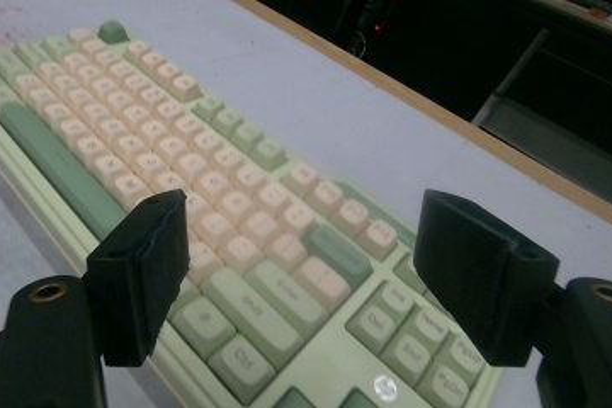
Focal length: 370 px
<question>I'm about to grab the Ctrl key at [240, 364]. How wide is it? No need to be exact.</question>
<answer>2cm</answer>
